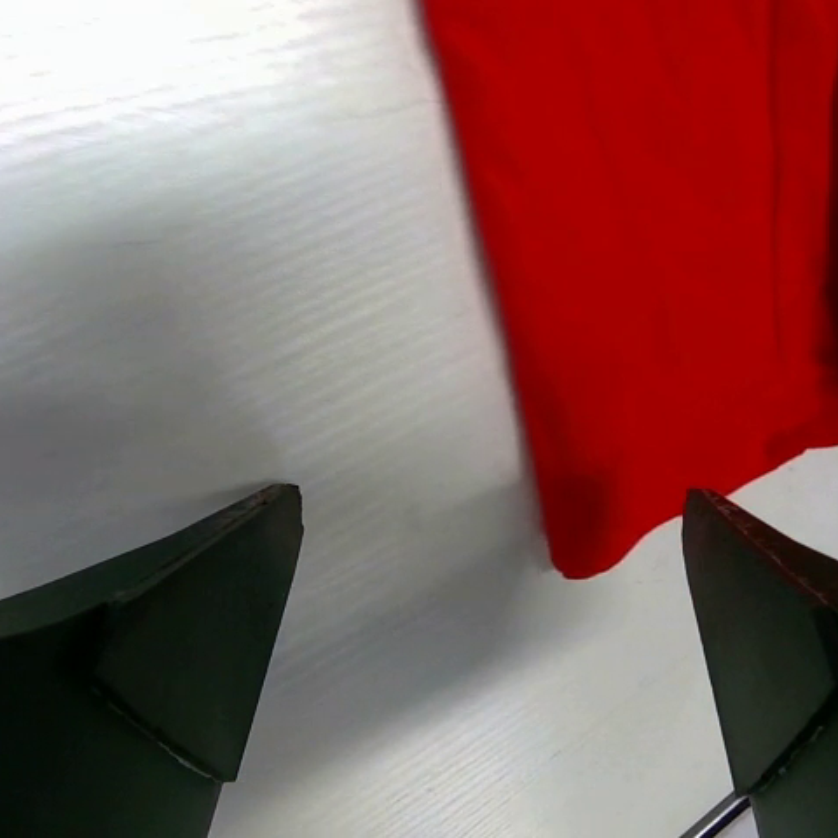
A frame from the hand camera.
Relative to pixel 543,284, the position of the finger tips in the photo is lower.
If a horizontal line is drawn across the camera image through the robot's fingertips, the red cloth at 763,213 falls above it.
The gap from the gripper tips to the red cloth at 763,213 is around 4.6 inches.
